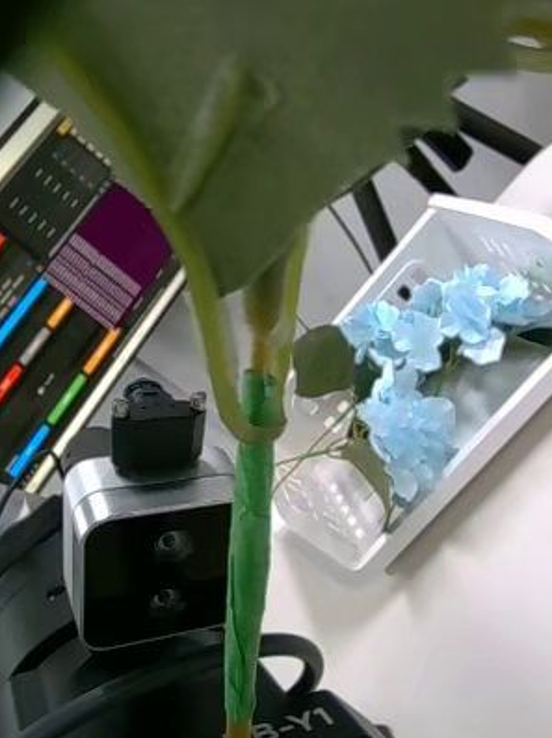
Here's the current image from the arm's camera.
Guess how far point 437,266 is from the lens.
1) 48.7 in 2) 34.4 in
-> 2)
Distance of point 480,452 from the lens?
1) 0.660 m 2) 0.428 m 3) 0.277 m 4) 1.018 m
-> 1)
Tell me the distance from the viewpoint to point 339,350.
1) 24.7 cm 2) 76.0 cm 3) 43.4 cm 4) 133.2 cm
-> 2)
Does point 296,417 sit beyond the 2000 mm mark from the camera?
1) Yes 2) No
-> 2)
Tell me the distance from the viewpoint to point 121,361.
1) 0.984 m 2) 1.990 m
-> 2)
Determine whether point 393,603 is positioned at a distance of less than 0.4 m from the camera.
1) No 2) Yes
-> 1)
